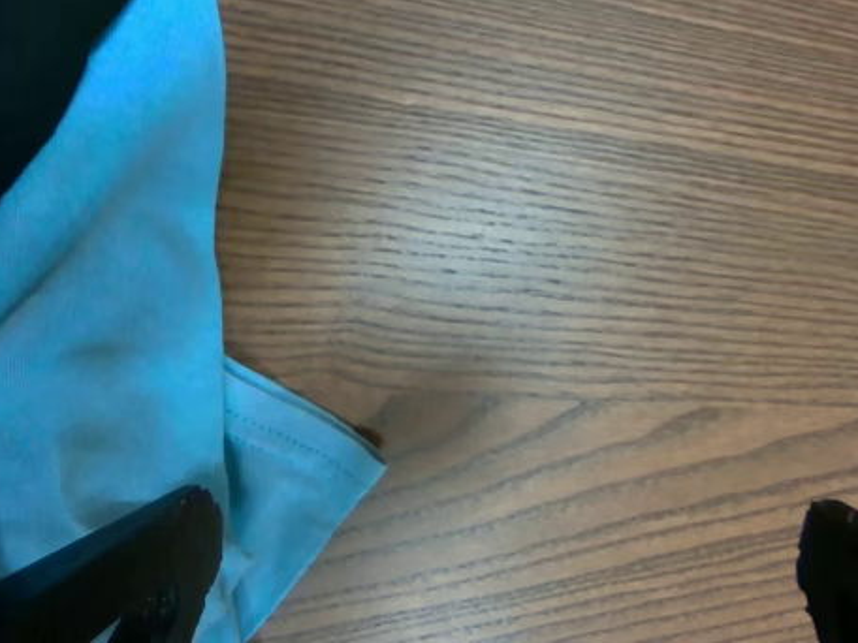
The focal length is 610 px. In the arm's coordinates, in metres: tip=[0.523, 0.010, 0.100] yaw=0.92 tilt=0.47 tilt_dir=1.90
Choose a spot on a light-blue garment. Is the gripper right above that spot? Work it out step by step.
Light-blue garment: at (117, 414)
Where the gripper would land: (422, 386)
Gap right in the image ~ -0.083 m
Gap up in the image ~ -0.002 m
Image right, in the arm's axes = (cos(yaw), sin(yaw)) = (cos(0.92), sin(0.92)) = (0.606, 0.796)
Image up, in the arm's axes = (-sin(yaw), cos(yaw)) = (-0.796, 0.606)
Move = gap right * image right + gap up * image up = -0.083 * (0.606, 0.796) + (-0.002) * (-0.796, 0.606) = (-0.049, -0.067) m
Goal = tip + move = (0.523, 0.010) + (-0.049, -0.067) = (0.474, -0.057) m
Distance to move = sqrt((-0.049)**2 + (-0.067)**2) = 0.083 m
Lined up (within 0.02 m)? 0.083 >= 0.02, so no
